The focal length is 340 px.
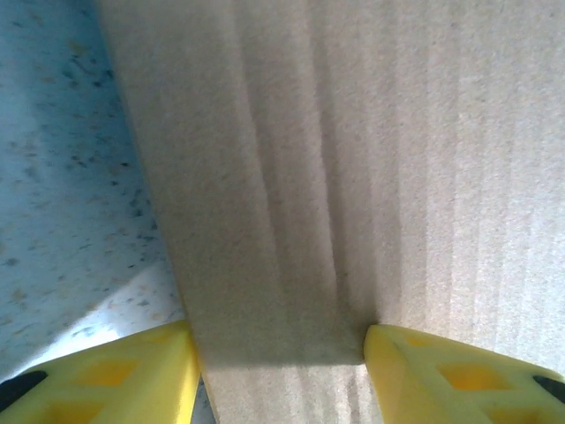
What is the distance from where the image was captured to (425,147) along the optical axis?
81mm

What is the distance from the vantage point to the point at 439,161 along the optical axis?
83 mm

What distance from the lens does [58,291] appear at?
0.09 m

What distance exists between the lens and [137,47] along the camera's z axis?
0.210 feet

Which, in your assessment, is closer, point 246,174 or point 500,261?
point 246,174

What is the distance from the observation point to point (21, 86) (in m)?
0.08

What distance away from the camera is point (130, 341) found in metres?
0.08

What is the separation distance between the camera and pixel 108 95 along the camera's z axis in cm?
9.5

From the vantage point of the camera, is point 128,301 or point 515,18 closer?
point 515,18

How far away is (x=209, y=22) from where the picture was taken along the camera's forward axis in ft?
0.21

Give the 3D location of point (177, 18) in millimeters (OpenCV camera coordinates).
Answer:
(-19, -36, 63)

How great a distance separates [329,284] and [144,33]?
0.07 metres

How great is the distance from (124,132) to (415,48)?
0.262 ft

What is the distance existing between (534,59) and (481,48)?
0.01m

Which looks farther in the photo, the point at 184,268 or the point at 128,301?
the point at 128,301

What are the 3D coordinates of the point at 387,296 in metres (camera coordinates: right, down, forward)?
(0.029, 0.023, 0.093)

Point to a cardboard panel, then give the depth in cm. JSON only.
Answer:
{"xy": [353, 132], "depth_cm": 7.7}

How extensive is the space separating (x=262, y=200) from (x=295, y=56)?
0.03 meters
